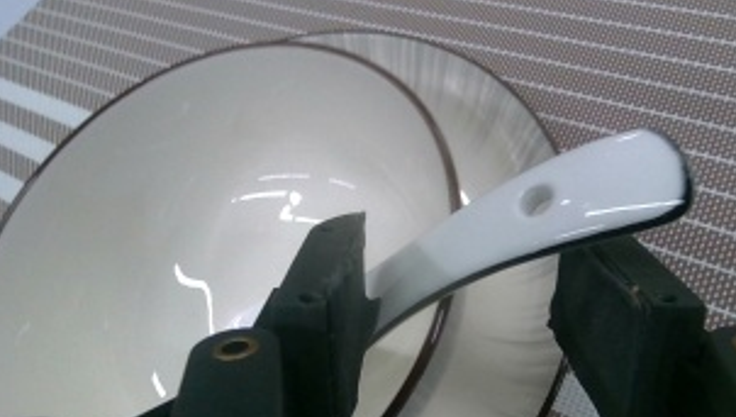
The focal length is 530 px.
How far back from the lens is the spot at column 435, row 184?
11.8 centimeters
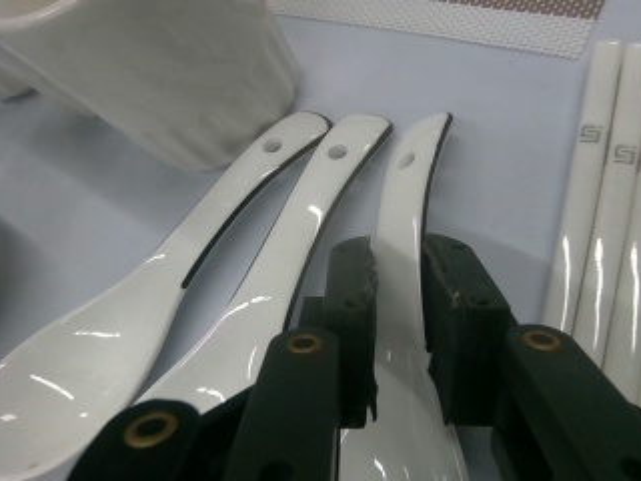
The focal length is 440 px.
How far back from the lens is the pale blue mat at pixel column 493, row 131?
12.0 centimeters
